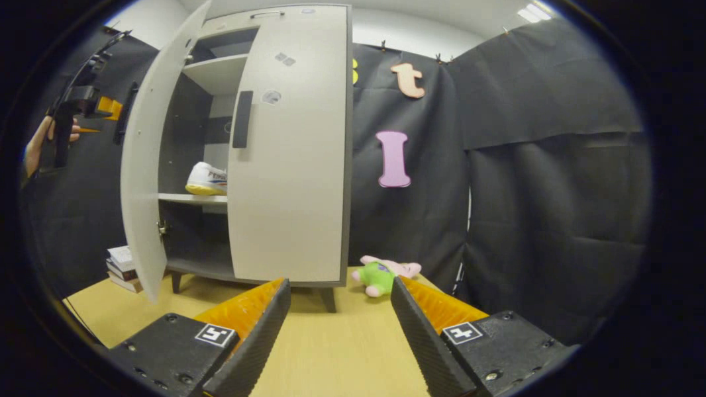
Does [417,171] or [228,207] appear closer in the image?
[228,207]

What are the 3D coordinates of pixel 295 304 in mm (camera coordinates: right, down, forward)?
(-152, 335, 506)

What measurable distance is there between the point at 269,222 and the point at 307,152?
0.625ft

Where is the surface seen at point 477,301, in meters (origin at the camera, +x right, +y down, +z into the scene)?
(0.709, 0.642, 0.906)

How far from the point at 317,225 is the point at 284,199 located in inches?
3.79

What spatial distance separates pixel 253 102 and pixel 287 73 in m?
0.12

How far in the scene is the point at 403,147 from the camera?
99.5 cm

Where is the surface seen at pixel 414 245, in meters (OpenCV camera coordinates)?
(0.325, 0.274, 1.053)

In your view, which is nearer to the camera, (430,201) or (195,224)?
(195,224)

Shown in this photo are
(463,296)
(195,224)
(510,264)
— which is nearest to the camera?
(195,224)

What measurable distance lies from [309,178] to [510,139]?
911mm

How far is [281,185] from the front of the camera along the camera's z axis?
43.1cm

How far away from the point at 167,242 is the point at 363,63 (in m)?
1.31

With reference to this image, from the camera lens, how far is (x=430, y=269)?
1079mm

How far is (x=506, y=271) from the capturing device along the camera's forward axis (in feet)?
2.49

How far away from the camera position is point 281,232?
0.44 m

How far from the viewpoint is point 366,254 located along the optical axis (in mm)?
1012

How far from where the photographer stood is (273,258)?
43.7cm

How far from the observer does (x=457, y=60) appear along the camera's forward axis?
3.116 feet

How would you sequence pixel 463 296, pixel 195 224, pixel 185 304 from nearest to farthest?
pixel 185 304
pixel 195 224
pixel 463 296

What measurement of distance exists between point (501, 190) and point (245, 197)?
1.04m

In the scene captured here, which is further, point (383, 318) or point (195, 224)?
point (195, 224)

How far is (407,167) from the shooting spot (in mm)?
1007
